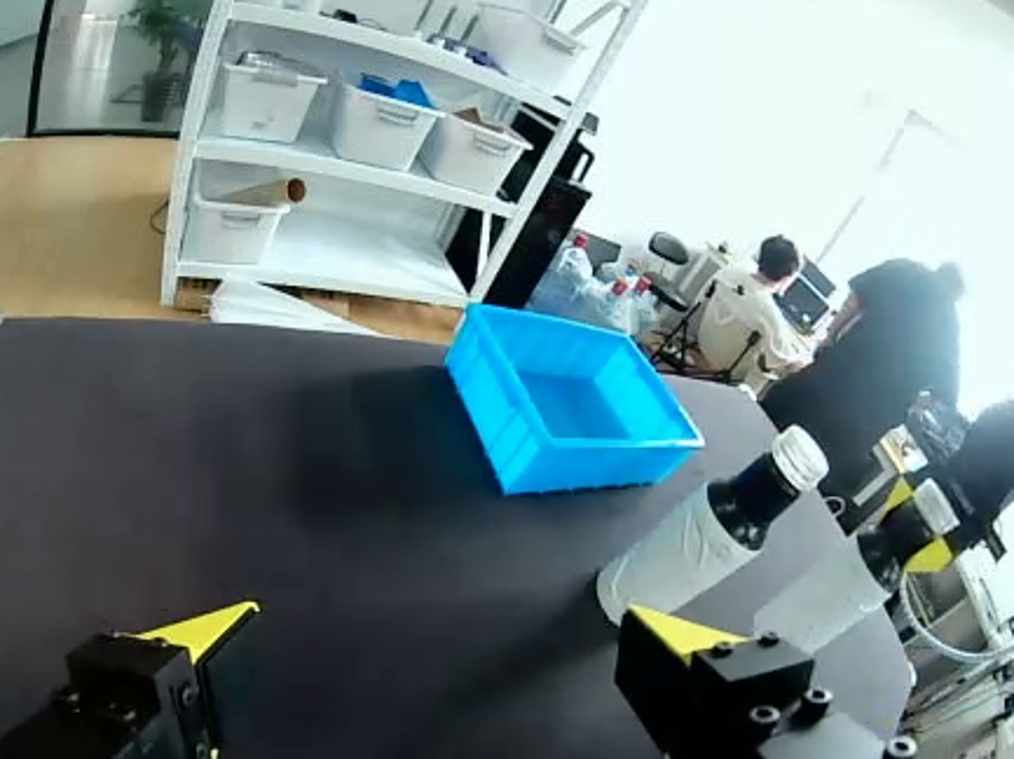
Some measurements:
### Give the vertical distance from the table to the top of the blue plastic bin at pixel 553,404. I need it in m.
about 0.071 m

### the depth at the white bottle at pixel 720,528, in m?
about 0.277 m

